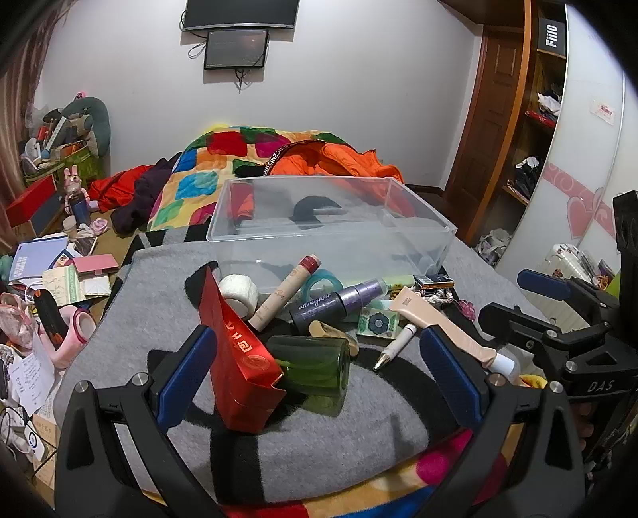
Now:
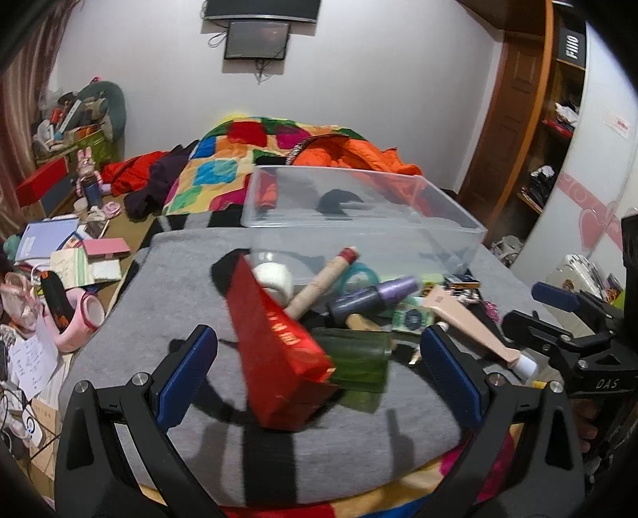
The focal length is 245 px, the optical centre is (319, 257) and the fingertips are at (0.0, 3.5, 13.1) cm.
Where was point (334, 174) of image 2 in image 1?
[308, 181]
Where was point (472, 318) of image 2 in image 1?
[443, 319]
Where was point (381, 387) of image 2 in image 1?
[339, 392]
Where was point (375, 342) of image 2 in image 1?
[330, 348]
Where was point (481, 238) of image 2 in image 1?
[453, 236]
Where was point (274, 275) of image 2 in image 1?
[237, 287]
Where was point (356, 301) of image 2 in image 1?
[317, 308]
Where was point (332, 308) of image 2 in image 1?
[294, 316]
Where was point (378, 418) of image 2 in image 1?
[341, 422]
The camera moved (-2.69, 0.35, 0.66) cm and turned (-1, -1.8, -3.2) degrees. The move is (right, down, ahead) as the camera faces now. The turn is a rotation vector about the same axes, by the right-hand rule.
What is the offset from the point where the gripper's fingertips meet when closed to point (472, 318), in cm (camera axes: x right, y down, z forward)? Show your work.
In image 1: (443, 319)
Lens distortion: too large to triangulate
Depth by eye: about 20.1 cm
Right of the camera: about 15.1 cm
Down from the camera: about 6.0 cm
From the fingertips = (right, down, depth) - fingertips = (15.1, 6.0, 20.1) - (0.0, 3.5, 13.1) = (15.1, 2.5, 7.0) cm
Between the fingers? no
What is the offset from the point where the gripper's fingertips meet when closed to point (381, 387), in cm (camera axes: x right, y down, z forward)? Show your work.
In image 1: (339, 392)
Lens distortion: too large to triangulate
Depth by eye: about 12.9 cm
Right of the camera: about 3.7 cm
Down from the camera: about 7.8 cm
From the fingertips = (right, down, depth) - fingertips = (3.7, 7.8, 12.9) - (0.0, 3.5, 13.1) = (3.7, 4.3, -0.2) cm
Between the fingers? no
